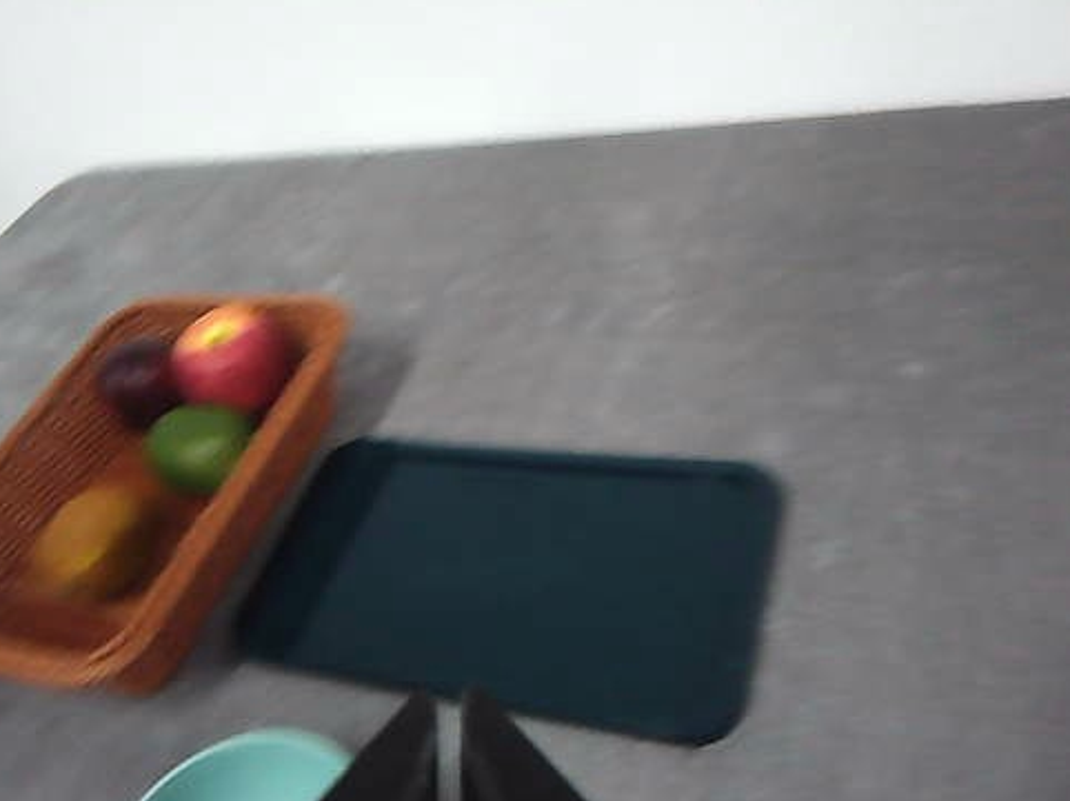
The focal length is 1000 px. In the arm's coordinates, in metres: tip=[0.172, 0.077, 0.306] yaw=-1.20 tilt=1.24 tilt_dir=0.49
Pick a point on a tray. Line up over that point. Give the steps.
Tray: at (549, 586)
Going straight down, the gripper lands: below the image
Offset right in the image ≈ -0.035 m
Offset up in the image ≈ 0.267 m
Image right, in the arm's axes = (cos(yaw), sin(yaw)) = (cos(-1.20), sin(-1.20)) = (0.362, -0.932)
Image up, in the arm's axes = (-sin(yaw), cos(yaw)) = (0.932, 0.362)
Move = offset right * image right + offset up * image up = -0.035 * (0.362, -0.932) + 0.267 * (0.932, 0.362) = (0.236, 0.129) m
Target = tip + move = (0.172, 0.077) + (0.236, 0.129) = (0.408, 0.206) m
Distance to move = sqrt(0.236^2 + 0.129^2) = 0.269 m
Already lined up (within 0.02 m)? 0.269 >= 0.02, so no
